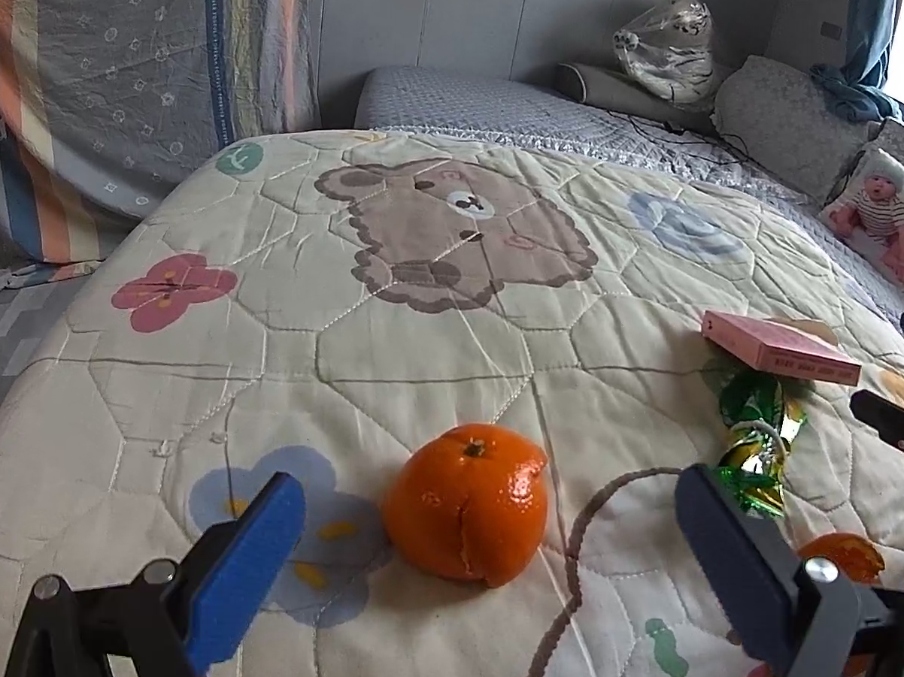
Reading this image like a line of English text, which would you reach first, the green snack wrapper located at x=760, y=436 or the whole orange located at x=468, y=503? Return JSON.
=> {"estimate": "the whole orange"}
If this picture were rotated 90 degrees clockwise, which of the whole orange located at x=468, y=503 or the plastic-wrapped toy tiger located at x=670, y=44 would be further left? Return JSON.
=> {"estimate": "the whole orange"}
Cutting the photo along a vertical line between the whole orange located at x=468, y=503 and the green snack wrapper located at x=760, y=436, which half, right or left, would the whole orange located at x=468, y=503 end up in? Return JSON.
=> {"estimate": "left"}
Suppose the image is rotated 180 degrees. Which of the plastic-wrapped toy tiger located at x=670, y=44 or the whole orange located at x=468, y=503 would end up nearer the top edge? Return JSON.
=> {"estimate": "the whole orange"}
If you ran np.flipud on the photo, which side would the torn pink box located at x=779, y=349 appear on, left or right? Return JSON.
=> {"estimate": "right"}
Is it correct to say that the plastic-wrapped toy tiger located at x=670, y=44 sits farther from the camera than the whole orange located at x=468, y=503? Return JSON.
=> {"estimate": "yes"}
